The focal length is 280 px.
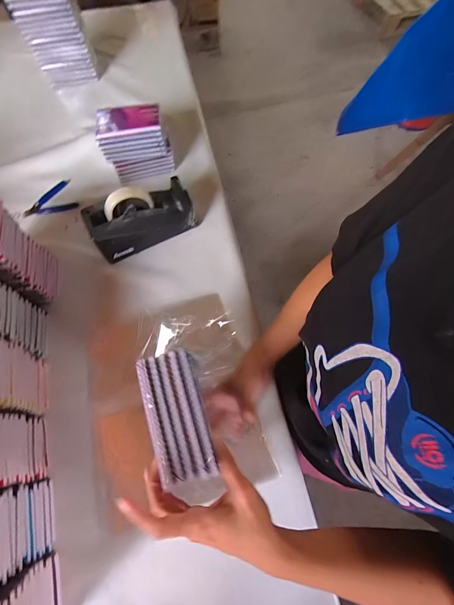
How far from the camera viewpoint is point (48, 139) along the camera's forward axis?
782 millimetres

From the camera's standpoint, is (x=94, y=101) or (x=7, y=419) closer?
(x=7, y=419)

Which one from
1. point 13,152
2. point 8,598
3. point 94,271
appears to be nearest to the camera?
point 8,598

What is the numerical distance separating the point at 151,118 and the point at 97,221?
258 mm

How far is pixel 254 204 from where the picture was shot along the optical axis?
68.21 inches

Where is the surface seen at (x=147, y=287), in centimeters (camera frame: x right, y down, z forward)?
(-15.6, -2.8, 55.3)

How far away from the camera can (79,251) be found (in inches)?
23.40

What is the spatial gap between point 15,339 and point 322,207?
1.554 m

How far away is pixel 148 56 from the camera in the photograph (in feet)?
2.706

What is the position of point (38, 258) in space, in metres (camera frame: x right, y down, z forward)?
(-0.345, -0.079, 0.515)

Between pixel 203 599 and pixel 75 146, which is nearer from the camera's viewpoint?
pixel 203 599

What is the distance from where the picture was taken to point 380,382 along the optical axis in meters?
0.236

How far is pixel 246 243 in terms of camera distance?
1.523m

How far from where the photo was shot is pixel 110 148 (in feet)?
1.908

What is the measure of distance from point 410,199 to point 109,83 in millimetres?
862

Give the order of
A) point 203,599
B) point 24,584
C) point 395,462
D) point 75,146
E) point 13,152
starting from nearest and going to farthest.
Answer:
1. point 395,462
2. point 24,584
3. point 203,599
4. point 75,146
5. point 13,152

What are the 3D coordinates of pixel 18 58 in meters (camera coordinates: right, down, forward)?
(-0.562, -0.656, 0.777)

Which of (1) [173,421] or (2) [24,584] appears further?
(2) [24,584]

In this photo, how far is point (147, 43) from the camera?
0.835m

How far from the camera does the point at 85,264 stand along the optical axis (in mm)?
582

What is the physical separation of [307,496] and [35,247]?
614mm

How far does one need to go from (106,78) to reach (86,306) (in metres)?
0.697

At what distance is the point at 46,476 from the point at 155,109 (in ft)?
2.257
